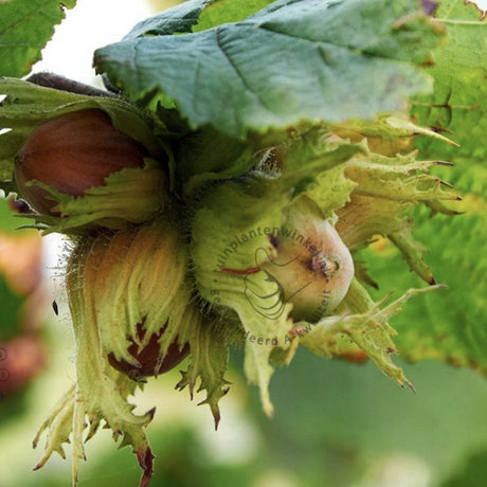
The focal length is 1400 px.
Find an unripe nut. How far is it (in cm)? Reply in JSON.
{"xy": [73, 157], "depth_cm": 19.6}
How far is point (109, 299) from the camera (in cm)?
20.0
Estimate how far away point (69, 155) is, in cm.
19.6
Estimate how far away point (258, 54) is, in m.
0.187
